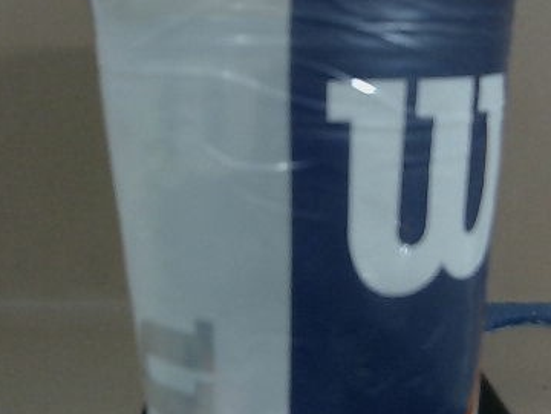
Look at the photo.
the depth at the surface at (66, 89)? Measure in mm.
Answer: 199 mm
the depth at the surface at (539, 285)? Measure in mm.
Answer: 236 mm
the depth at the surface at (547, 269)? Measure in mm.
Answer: 235 mm
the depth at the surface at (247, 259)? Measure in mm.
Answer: 97 mm
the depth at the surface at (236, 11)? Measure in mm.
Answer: 86 mm
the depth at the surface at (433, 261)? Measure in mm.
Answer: 102 mm
